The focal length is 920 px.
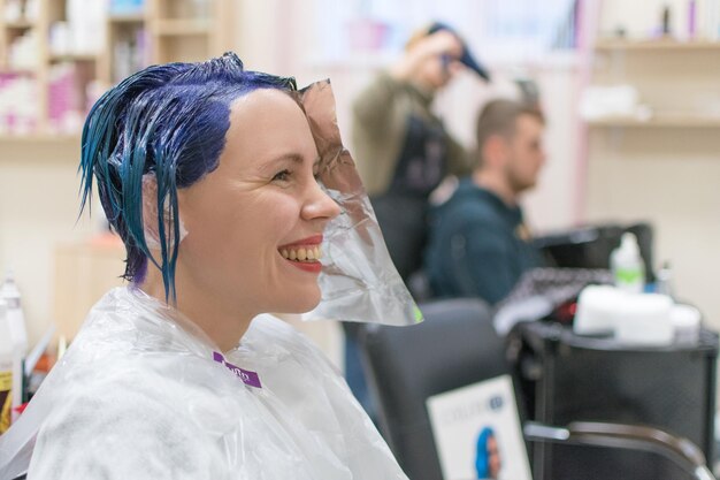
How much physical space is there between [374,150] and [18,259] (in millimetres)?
2463

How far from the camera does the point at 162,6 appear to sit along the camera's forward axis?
4.16 m

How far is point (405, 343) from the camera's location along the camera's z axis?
1.79 meters

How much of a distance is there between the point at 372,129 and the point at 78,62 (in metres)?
1.86

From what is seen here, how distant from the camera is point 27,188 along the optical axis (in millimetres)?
4684

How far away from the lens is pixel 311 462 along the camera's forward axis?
97 centimetres

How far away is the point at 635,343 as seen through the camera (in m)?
2.22

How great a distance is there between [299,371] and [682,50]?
3237 millimetres

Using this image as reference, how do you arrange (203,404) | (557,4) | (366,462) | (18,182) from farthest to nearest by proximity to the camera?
(18,182)
(557,4)
(366,462)
(203,404)

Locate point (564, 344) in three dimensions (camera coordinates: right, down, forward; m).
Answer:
(0.50, 0.26, 2.24)

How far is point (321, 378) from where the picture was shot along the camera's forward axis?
3.67ft

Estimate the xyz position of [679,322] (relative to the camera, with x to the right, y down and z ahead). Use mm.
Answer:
(792, 205, 2279)

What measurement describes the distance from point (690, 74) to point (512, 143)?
120 cm

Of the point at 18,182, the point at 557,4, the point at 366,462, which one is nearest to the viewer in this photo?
the point at 366,462

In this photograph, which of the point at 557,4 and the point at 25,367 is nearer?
the point at 25,367

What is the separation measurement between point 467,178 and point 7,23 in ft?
8.07

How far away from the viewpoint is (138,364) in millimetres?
869

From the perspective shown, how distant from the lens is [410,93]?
312 centimetres

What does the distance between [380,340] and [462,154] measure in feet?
5.61

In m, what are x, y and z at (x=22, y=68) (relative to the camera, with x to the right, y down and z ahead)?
(-1.58, -0.80, 4.29)

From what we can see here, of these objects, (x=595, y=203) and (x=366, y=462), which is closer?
(x=366, y=462)

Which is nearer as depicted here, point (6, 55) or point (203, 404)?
point (203, 404)

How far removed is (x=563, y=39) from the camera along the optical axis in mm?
3902
